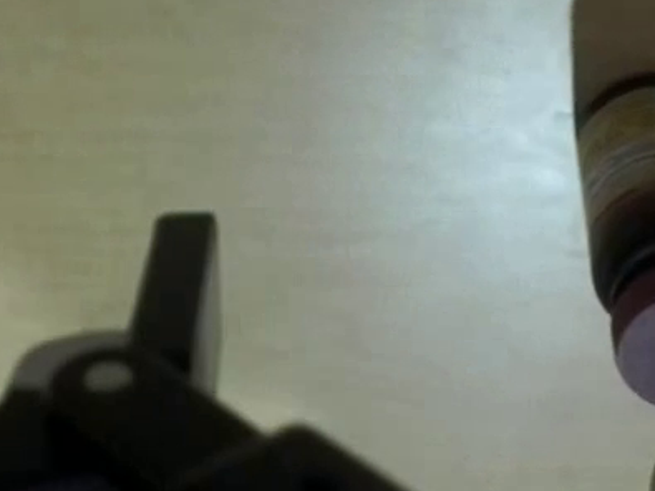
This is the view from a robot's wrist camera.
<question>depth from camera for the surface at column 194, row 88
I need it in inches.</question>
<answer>Roughly 14.7 in.</answer>
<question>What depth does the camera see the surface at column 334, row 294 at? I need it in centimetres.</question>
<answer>About 42.0 cm.</answer>
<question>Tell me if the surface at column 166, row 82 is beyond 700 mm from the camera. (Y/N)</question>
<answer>N</answer>
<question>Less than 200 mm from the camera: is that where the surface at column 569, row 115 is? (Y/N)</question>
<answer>N</answer>
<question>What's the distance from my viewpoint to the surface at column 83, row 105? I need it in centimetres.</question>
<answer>I'd say 38.2 cm.</answer>
